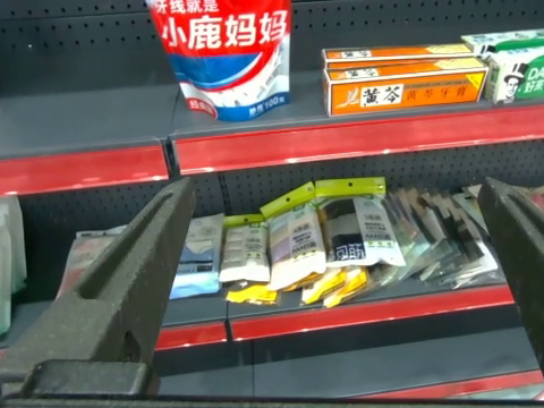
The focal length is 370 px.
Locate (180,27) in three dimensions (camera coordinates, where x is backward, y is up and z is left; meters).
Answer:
(-0.388, 0.176, 0.091)

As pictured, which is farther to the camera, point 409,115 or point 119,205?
point 119,205

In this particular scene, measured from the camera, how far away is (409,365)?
3.282 feet

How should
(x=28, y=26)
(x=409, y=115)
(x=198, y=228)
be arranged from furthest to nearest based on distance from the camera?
(x=198, y=228) > (x=28, y=26) > (x=409, y=115)

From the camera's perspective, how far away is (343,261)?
67.3 cm

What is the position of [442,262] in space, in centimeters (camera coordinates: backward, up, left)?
(-72.3, -11.6, -33.5)

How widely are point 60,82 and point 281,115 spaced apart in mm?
339

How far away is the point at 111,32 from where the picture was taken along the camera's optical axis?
633mm

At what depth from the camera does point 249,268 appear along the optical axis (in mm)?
744

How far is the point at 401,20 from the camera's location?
655mm

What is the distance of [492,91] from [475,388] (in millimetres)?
882

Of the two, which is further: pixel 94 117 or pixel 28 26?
pixel 28 26

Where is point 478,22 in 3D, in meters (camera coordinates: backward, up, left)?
(-0.704, 0.354, -0.401)

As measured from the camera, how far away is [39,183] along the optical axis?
0.441 m

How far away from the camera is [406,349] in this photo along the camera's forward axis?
40.48 inches

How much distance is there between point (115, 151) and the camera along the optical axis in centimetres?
43.1

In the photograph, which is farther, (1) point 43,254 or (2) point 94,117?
(1) point 43,254

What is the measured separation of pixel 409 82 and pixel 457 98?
0.068 m

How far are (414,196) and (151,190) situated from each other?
60.7cm

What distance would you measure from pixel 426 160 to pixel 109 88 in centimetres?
69.0

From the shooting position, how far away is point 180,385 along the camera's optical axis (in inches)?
39.60

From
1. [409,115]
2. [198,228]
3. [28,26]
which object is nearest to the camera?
[409,115]

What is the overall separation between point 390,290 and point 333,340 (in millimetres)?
365
